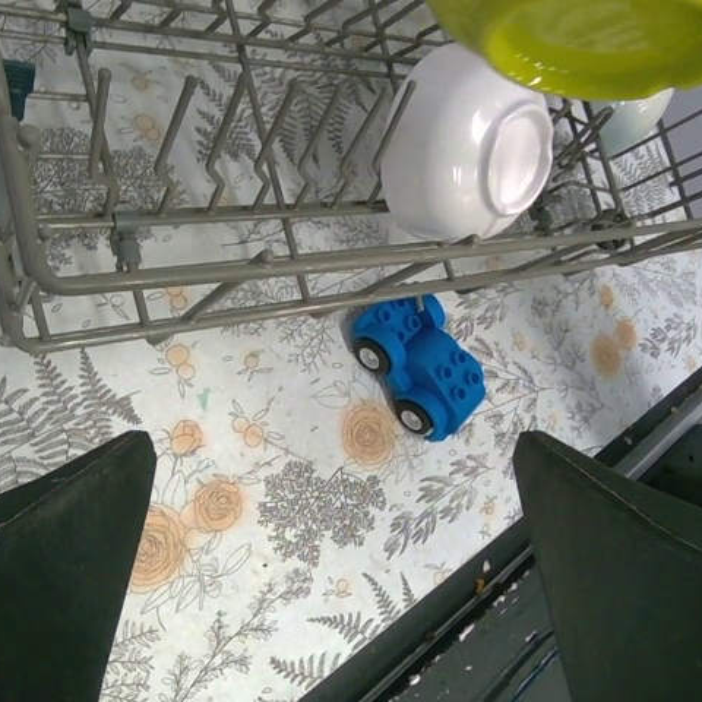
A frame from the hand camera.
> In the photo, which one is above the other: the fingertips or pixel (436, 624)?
the fingertips
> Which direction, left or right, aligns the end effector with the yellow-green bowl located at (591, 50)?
right
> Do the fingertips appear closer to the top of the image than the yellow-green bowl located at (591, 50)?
no
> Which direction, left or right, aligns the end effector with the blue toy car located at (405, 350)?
right
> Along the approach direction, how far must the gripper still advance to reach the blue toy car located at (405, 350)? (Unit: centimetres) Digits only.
17.3
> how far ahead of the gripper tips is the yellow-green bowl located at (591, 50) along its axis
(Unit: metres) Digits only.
0.065
